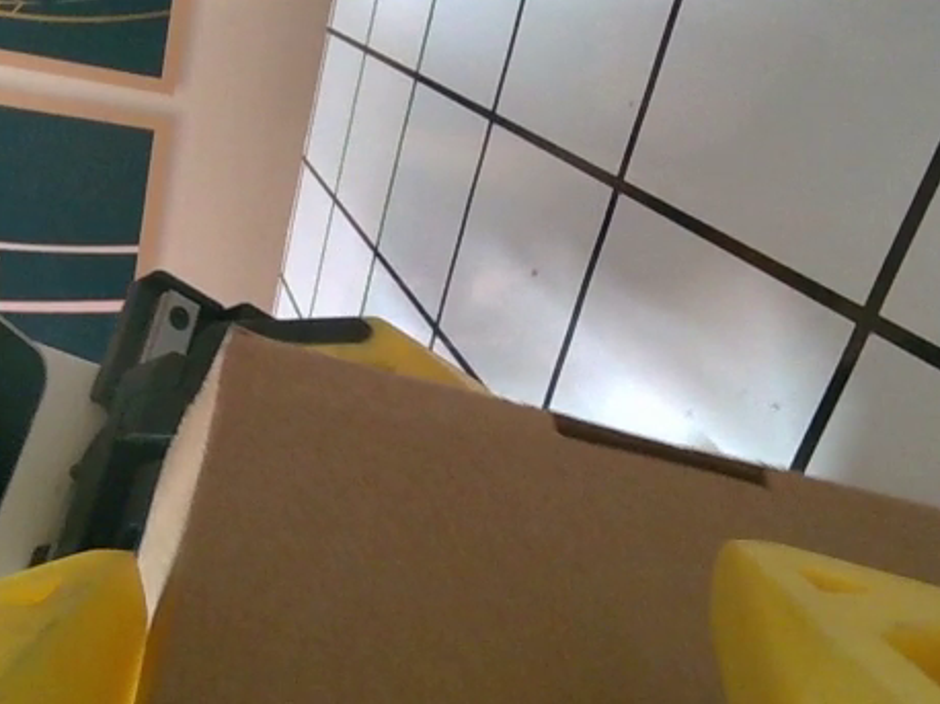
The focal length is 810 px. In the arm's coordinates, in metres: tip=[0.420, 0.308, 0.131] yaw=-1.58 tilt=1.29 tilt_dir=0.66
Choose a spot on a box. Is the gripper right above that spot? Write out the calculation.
Box: pixel (532, 505)
Where the gripper would land: (425, 589)
Gap right in the picture ≈ 0.002 m
Gap up in the picture ≈ 0.009 m
Picture right, in the arm's axes = (cos(yaw), sin(yaw)) = (cos(-1.58), sin(-1.58)) = (-0.009, -1.000)
Picture up, in the arm's axes = (-sin(yaw), cos(yaw)) = (1.000, -0.009)
Move = gap right · picture right + gap up · picture up = 0.002 · (-0.009, -1.000) + 0.009 · (1.000, -0.009) = (0.009, -0.002) m
Target = tip + move = (0.420, 0.308) + (0.009, -0.002) = (0.429, 0.306) m
Distance to move = √(0.009² + (-0.002)²) = 0.009 m
Lined up (within 0.02 m)? 0.009 < 0.02, so yes
